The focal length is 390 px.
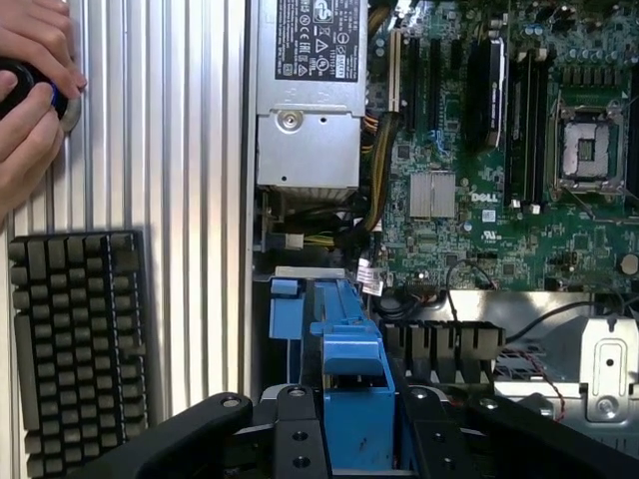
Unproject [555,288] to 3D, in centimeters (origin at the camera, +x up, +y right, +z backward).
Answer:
(-4.4, 23.3, -38.3)

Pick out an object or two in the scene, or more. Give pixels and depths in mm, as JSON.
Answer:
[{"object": "keyboard", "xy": [80, 339], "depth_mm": 379}]

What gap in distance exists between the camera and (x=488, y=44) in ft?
1.051

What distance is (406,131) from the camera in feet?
1.270

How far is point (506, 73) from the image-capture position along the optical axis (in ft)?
1.041

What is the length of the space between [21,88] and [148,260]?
19.0 cm

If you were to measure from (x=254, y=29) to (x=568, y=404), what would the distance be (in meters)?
0.367

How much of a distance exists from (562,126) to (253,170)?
327mm

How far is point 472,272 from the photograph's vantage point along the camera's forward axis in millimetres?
395

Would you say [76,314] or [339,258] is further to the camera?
[76,314]

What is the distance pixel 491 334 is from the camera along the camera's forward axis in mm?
321

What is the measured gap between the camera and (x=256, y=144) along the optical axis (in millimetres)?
242

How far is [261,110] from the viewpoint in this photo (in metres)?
0.239

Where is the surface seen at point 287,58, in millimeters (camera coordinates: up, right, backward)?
(113, -19, -238)

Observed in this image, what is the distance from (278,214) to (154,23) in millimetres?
274

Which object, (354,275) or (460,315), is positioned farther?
(460,315)

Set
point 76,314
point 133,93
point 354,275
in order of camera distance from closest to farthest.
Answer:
point 354,275, point 76,314, point 133,93

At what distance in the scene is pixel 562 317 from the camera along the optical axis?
401 millimetres
